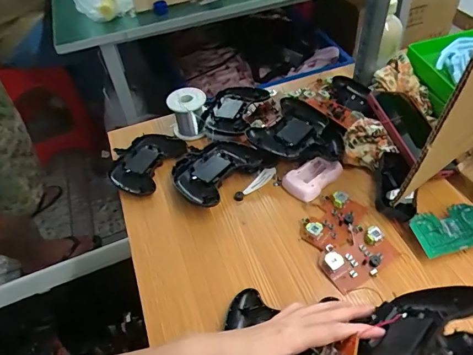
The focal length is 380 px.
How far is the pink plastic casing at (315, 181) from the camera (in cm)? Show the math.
Edge pixels: (297, 199), (338, 161)
Real span ≈ 8.0 cm
Span in pixels = √((338 − 297)² + (199 − 161)²) = 56 px
Distance = focal length × real span / span in pixels = 380 × 8.0 / 56 = 54.3 cm
